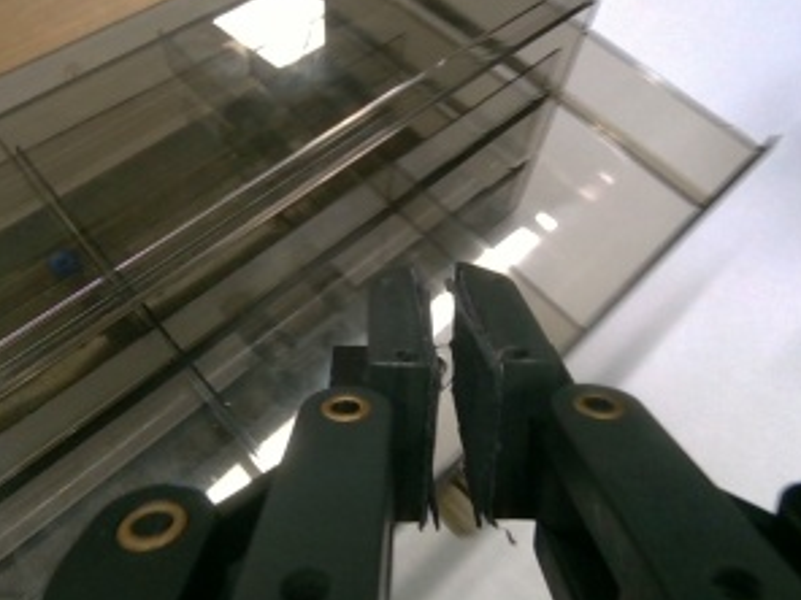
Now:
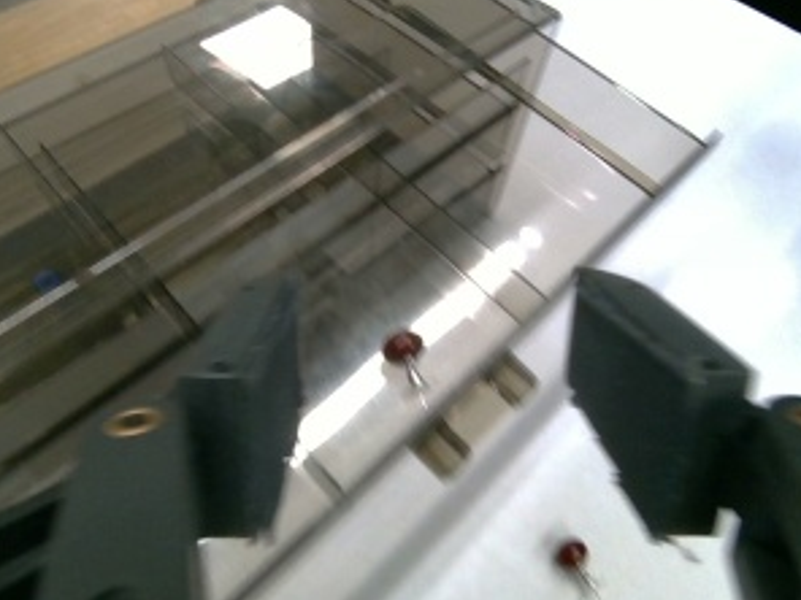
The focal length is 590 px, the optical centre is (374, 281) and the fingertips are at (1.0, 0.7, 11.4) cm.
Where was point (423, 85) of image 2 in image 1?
[445, 77]
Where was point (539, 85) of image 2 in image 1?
[569, 75]
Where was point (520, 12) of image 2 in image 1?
out of view
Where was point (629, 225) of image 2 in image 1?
[676, 239]
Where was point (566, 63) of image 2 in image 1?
[600, 52]
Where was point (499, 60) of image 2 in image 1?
[526, 50]
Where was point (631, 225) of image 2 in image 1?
[679, 239]
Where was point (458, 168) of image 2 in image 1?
[481, 166]
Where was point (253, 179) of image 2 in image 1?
[255, 185]
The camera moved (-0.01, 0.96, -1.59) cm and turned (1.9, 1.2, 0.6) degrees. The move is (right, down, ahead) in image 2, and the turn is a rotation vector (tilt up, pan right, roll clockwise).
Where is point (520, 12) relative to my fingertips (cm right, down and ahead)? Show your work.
Same point in image 1: out of view, so can't triangulate
Depth ≈ 18.7 cm
Right of the camera = (x - centre x) * depth / focal length = (520 - 374) * 18.7 / 590 = 4.6 cm
Down from the camera = (y - centre y) * depth / focal length = (12 - 281) * 18.7 / 590 = -8.5 cm
From the fingertips = (right, down, depth) - fingertips = (4.6, -8.5, 18.7) - (1.0, 0.7, 11.4) = (3.6, -9.2, 7.3) cm
Is that point where the fingertips would close? no
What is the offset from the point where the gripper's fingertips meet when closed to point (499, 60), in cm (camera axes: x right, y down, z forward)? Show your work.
Same point in image 1: (526, 50)
Lens distortion: small
Without the rotation = (526, 50) rotated by (-1.9, -1.2, -0.6) degrees = (509, 72)
Disparity in y = 72 - 60 = 12 px
Pixels from centre = 72 - 281 = -209 px
Depth = (focal length * move down - pixels from centre * move ahead) / disparity = (590 * 0.96 - (-209) * (-1.59)) / 12 = (566.4 - 332.31) / 12 = 234.09 / 12 = 19.5 cm
Right of the camera = (x - centre x) * depth / focal length = (499 - 374) * 19.5 / 590 = 4.1 cm
Down from the camera = (y - centre y) * depth / focal length = (60 - 281) * 19.5 / 590 = -7.3 cm
From the fingertips = (right, down, depth) - fingertips = (4.1, -7.3, 19.5) - (1.0, 0.7, 11.4) = (3.1, -8.0, 8.1) cm
Is that point where the fingertips would close? no
